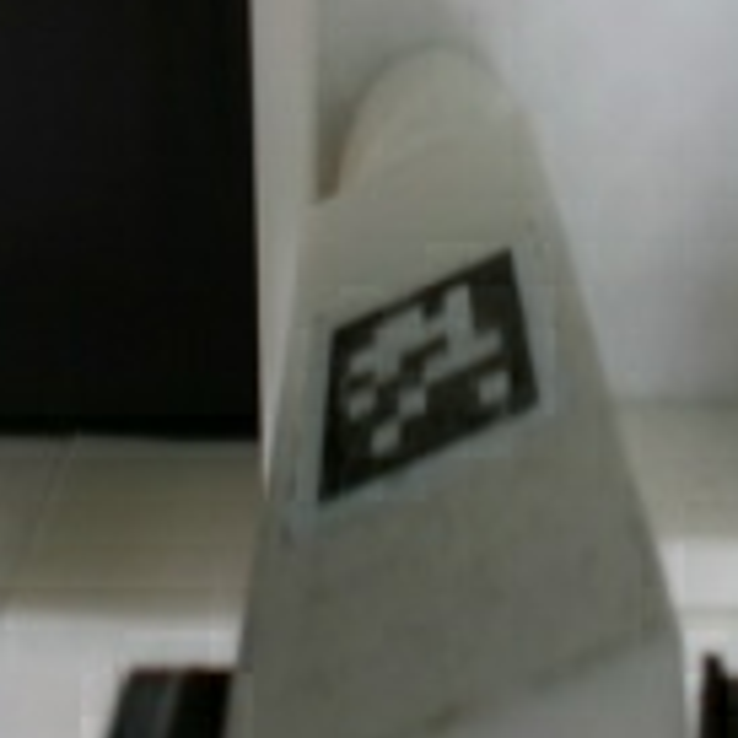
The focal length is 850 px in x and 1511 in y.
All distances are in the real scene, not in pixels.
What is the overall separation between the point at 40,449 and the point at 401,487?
97 mm

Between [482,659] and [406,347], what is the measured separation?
0.031 m

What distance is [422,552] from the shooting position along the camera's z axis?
0.068 m

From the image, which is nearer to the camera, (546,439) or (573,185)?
(546,439)

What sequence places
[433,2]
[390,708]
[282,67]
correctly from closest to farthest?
[390,708], [282,67], [433,2]

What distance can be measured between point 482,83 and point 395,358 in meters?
0.052

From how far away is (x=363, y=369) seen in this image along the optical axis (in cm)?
8.7

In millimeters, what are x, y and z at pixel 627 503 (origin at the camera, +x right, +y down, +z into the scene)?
(19, 6, 63)

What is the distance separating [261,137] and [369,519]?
48 mm

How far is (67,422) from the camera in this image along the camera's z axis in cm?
15.2

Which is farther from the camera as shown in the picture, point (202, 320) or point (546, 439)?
point (202, 320)

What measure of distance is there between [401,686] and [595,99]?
0.298ft

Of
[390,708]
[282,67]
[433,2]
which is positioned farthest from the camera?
[433,2]

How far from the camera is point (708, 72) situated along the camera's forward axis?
134 mm

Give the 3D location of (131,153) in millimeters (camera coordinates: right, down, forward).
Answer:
(-38, -20, 140)

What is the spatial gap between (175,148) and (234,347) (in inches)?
0.85

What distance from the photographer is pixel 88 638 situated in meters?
0.128

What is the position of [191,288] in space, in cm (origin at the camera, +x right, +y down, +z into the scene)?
(-3.0, -0.8, 14.5)

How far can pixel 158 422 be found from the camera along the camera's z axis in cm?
15.2

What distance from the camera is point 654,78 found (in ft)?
0.441

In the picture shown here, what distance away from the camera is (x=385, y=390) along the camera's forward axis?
0.084m

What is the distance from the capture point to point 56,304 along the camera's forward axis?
14.7cm

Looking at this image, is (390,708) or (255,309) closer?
(390,708)
